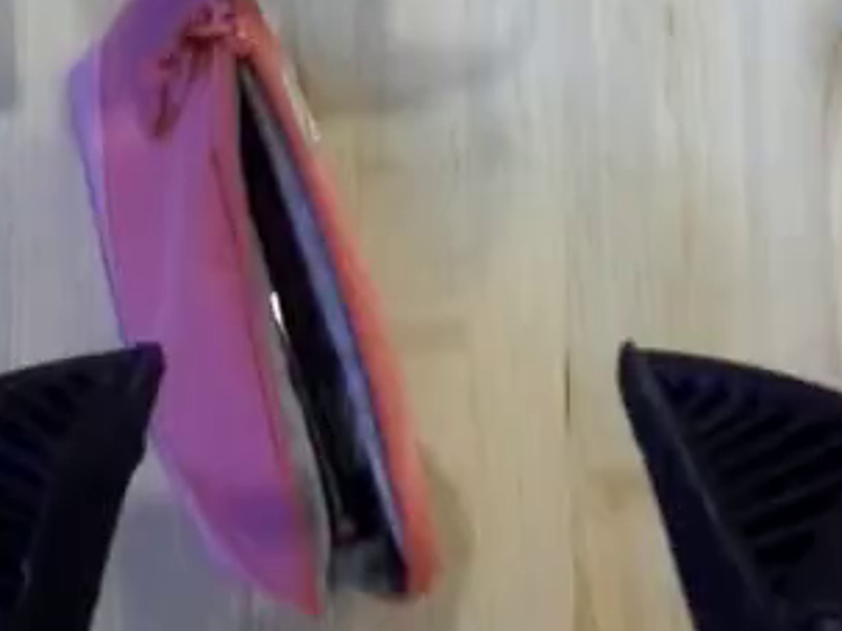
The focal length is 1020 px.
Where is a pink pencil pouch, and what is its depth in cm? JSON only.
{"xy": [243, 290], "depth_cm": 30.3}
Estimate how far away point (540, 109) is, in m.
0.43
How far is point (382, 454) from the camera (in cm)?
31.1
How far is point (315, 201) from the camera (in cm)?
30.5
